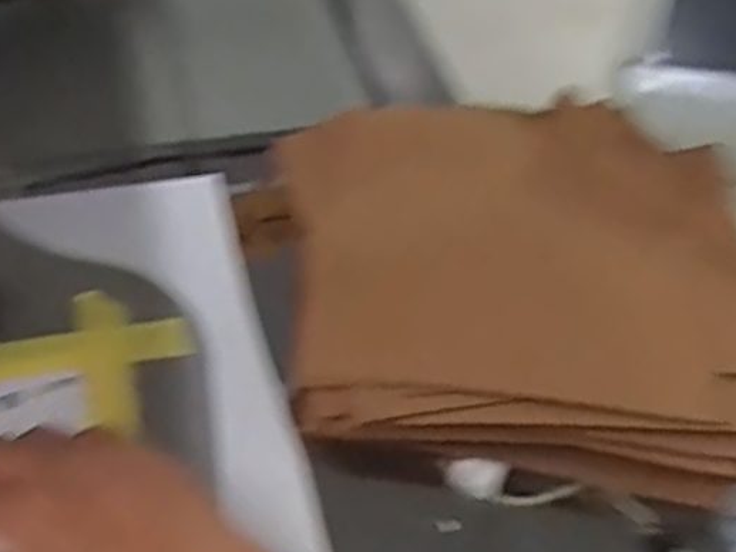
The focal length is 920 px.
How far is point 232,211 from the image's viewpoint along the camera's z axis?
1.806 ft

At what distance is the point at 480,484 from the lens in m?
0.43

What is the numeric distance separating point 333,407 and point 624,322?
16.4 cm

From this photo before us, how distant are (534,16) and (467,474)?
15.58 inches

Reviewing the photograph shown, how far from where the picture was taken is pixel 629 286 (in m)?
0.52

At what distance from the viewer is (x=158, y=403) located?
0.44 metres

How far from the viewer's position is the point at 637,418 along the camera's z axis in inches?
17.02

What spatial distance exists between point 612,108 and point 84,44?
34.4cm

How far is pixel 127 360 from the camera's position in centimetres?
45.7

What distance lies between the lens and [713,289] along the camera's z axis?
526 mm

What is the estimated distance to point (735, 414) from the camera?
44.2 centimetres

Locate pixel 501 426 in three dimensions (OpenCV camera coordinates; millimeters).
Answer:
(57, 68, 429)

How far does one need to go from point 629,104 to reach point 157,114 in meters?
0.30

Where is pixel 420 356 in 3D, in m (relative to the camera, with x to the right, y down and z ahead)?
(0.022, 0.040, 0.460)

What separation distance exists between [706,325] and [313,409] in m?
0.21

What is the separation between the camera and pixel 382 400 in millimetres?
430

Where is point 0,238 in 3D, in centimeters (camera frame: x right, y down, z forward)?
(-19.1, -2.0, 45.3)
